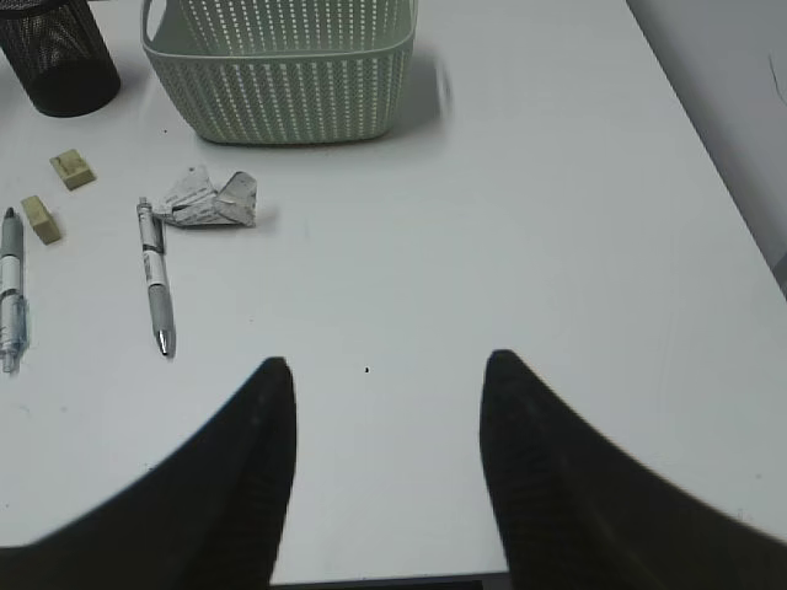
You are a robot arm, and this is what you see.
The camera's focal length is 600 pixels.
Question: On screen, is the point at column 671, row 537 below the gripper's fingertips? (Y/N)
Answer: Y

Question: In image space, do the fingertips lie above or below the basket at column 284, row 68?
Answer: below

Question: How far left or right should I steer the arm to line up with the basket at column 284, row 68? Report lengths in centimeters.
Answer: 6.8 centimeters to the left

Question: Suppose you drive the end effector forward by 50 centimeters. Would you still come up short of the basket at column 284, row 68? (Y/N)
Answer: N

